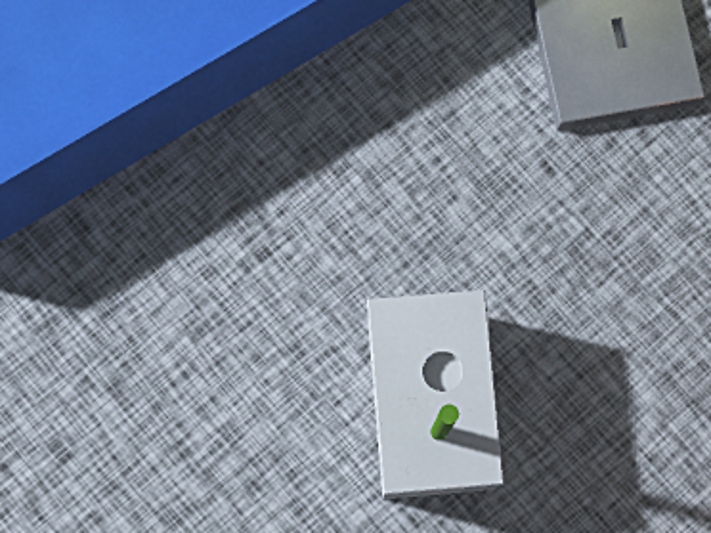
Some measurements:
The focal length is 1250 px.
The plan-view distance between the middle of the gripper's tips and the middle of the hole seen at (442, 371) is 9 cm.
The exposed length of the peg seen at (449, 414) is 6 cm.
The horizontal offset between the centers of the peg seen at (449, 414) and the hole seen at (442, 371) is 2 cm.
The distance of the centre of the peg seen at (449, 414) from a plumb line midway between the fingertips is 7 cm.
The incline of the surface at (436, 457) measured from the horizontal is 0 degrees.
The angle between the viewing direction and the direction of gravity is 13 degrees.
